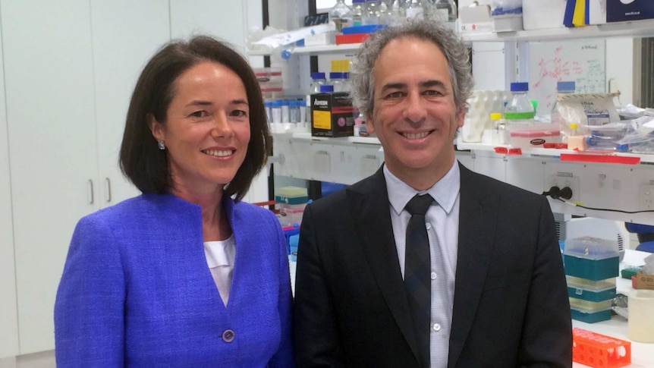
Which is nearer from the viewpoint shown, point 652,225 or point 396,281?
point 396,281

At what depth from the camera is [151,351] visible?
57.1 inches

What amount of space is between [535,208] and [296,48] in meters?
1.82

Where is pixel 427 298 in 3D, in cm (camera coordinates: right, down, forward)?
(20, 23, 147)

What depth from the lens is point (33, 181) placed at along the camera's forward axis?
3.96 m

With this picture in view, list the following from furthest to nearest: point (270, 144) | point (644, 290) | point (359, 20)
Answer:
point (359, 20) → point (644, 290) → point (270, 144)

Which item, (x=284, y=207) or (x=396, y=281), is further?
(x=284, y=207)

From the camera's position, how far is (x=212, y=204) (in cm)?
164

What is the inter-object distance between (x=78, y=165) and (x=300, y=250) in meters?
2.79

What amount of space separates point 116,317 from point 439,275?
65 centimetres

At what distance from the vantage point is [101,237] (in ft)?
4.75

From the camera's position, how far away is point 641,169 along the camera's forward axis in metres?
2.23

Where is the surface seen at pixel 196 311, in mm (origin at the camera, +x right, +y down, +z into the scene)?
(-266, 261, 1493)

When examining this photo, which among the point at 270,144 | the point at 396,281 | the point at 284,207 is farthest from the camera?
the point at 284,207

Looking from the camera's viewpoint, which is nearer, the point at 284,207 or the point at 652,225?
the point at 652,225

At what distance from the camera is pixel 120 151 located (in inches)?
62.9

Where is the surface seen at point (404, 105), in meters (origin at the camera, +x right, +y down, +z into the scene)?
(0.16, -0.16, 1.52)

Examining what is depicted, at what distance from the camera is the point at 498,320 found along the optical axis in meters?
1.46

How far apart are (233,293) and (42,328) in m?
2.92

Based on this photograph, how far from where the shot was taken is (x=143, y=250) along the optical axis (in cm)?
150

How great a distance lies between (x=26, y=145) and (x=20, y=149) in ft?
0.11

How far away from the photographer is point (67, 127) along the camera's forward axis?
401cm

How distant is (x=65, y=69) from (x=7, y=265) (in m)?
1.10
